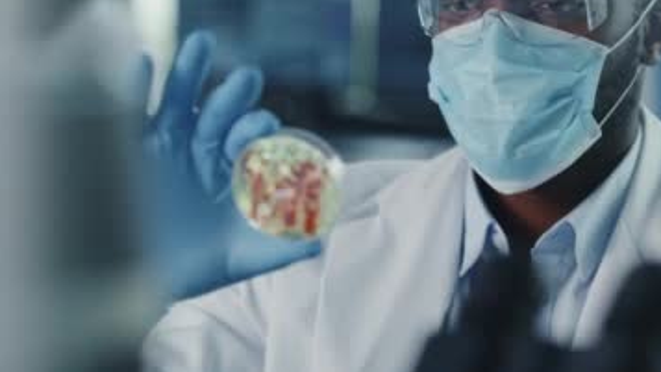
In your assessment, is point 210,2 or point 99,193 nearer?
point 99,193

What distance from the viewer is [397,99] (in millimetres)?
4143

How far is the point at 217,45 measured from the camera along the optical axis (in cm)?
138

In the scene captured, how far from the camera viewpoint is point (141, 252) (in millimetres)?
469

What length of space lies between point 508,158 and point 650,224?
0.15 metres

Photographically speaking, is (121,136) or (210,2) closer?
(121,136)

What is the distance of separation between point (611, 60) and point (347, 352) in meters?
0.37

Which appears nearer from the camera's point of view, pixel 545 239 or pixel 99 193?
pixel 99 193

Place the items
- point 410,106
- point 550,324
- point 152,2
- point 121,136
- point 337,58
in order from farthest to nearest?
point 337,58 > point 410,106 > point 152,2 > point 550,324 > point 121,136

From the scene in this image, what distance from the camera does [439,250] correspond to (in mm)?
1252

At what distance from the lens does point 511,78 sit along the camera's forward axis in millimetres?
1284

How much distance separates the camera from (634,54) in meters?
1.31

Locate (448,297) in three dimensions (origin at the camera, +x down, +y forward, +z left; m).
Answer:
(0.10, 1.21, -0.10)

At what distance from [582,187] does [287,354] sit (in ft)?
1.05

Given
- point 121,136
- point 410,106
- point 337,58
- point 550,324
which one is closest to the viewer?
point 121,136

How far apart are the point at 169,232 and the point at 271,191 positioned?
0.34ft

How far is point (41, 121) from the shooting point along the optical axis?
47 centimetres

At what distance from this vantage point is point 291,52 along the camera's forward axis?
4.65 metres

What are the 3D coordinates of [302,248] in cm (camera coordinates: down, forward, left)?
(6, 134, 3)

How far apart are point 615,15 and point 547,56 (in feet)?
0.24

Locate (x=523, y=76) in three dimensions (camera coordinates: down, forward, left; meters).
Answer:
(-0.10, 1.29, -0.18)

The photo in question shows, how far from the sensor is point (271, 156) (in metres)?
1.31

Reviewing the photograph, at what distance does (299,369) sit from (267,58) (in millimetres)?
3197
